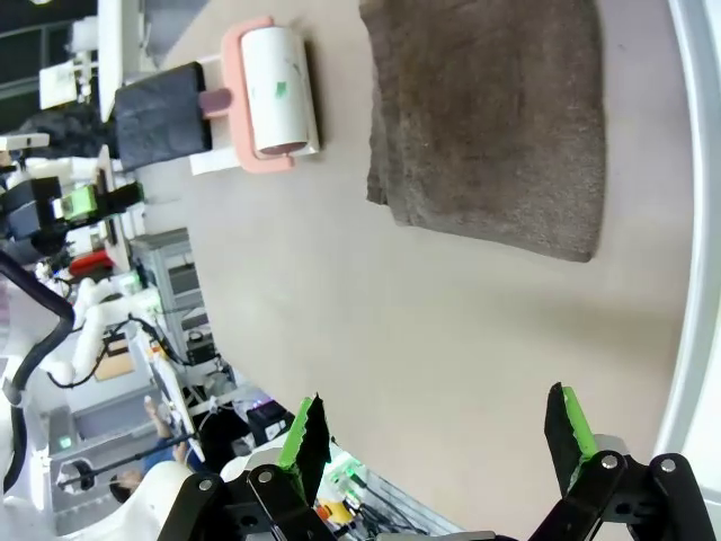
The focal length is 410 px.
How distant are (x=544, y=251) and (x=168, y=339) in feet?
6.633

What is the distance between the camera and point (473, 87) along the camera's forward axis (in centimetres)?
20.4

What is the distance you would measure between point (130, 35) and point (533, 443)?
152.9 centimetres

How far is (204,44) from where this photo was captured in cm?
47.3

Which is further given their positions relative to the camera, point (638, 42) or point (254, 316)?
point (254, 316)

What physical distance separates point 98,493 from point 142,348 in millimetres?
2155

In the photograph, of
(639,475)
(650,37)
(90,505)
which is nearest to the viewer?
(639,475)

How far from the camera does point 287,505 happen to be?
0.262ft

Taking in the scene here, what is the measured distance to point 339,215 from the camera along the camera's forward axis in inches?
13.75

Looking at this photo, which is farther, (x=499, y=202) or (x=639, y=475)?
(x=499, y=202)

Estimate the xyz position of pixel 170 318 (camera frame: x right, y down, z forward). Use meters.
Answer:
(-0.890, 0.173, 1.860)

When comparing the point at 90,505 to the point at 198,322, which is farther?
the point at 90,505

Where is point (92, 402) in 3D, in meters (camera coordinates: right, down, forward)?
(-3.470, 1.597, 4.542)

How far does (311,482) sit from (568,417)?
0.073m

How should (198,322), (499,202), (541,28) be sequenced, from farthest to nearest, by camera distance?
1. (198,322)
2. (499,202)
3. (541,28)

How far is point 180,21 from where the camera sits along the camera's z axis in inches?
104.43

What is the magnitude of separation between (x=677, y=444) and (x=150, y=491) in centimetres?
76.4

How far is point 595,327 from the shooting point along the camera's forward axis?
0.648ft

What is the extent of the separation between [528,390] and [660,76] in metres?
0.200

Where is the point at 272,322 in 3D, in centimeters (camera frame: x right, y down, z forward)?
(-10.6, 5.2, 52.5)

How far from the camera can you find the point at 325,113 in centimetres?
32.5

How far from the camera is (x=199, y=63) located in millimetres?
299

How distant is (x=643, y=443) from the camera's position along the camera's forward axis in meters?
0.183
